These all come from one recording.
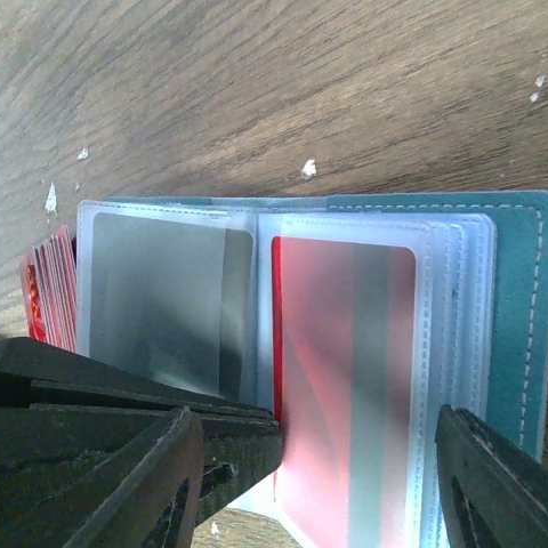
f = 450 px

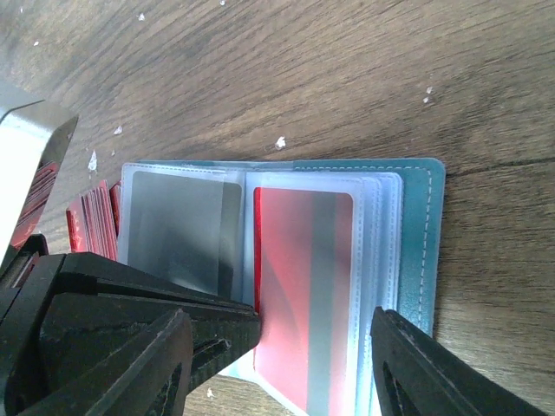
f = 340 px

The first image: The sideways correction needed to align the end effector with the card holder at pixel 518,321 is 4.2 centimeters right.
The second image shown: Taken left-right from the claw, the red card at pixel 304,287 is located 0.9 centimeters right.
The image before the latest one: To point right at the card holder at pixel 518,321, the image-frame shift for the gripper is up.
